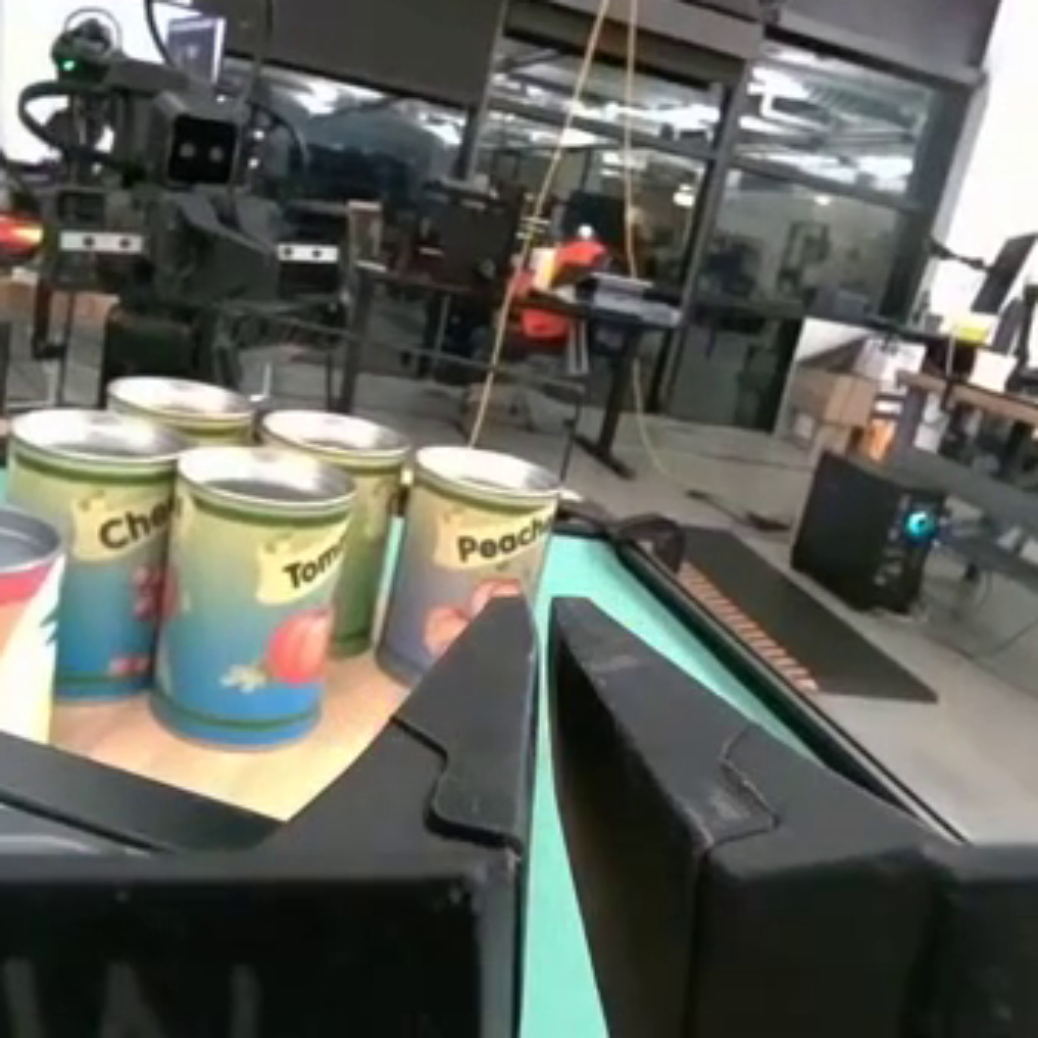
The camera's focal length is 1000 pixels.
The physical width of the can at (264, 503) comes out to 0.056 m.
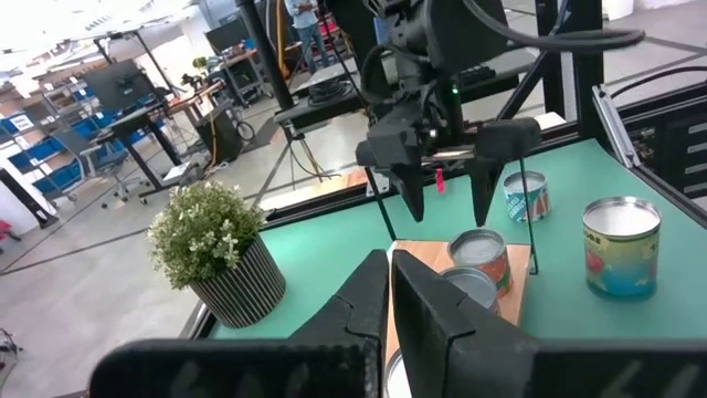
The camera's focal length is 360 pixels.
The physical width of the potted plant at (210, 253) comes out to 0.156 m.
